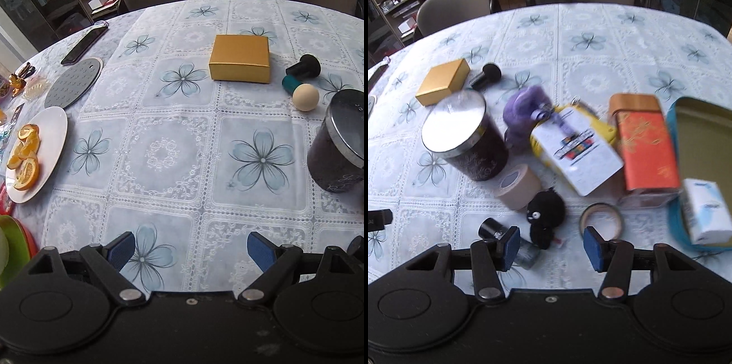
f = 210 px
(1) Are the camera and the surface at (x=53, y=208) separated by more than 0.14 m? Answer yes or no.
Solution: Yes.
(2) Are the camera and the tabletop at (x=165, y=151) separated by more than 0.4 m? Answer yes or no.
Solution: No.
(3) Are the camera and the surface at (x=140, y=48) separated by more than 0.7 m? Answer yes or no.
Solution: No.
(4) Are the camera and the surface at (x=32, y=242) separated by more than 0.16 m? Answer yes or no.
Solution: Yes.
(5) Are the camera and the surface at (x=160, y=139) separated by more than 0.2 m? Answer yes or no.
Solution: Yes.
